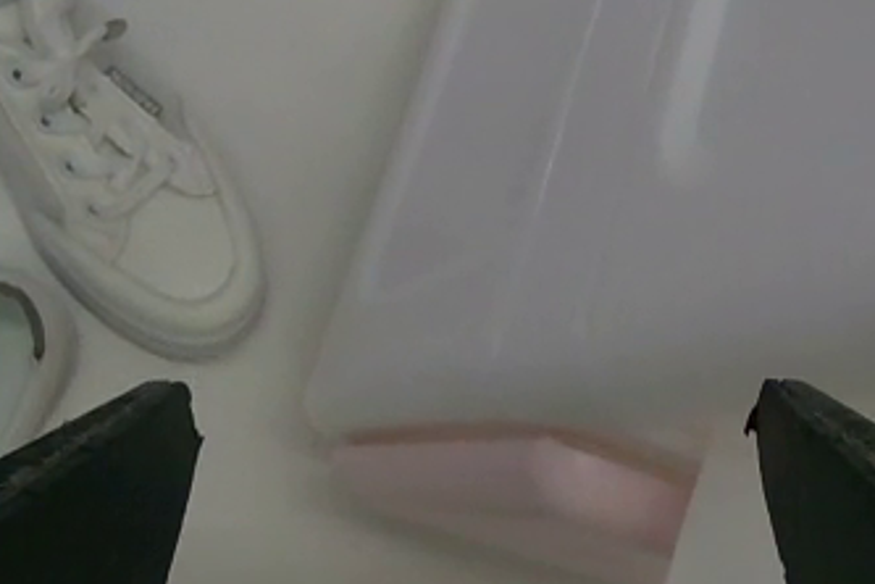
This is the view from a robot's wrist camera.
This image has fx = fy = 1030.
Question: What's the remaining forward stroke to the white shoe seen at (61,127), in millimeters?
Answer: 217

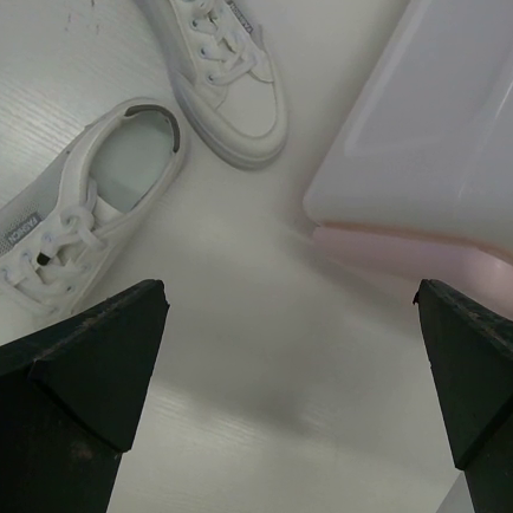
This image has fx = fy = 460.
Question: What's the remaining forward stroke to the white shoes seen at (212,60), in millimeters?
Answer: 232

